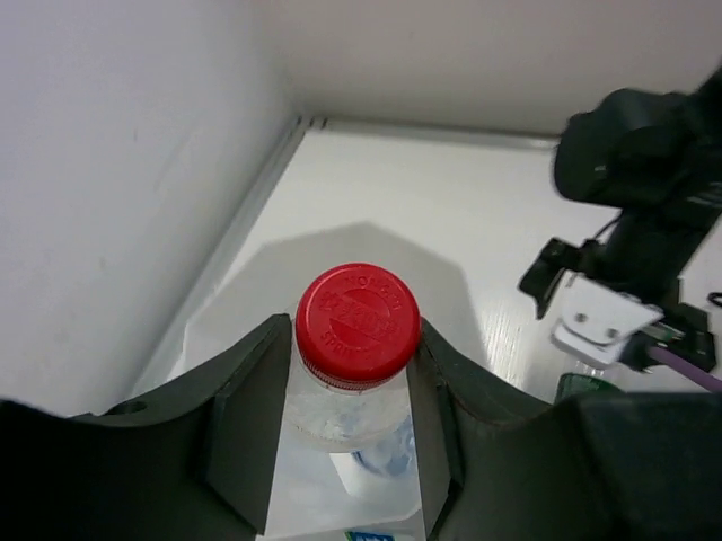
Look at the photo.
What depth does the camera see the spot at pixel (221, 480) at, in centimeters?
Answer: Approximately 7.9cm.
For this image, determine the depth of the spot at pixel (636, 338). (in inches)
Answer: Approximately 10.7in.
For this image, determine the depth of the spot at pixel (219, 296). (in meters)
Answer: Approximately 0.344m.
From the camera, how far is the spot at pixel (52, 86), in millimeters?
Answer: Approximately 501mm.
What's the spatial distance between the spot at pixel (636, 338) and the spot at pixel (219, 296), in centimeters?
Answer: Approximately 29.2cm.
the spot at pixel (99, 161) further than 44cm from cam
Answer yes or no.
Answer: Yes.
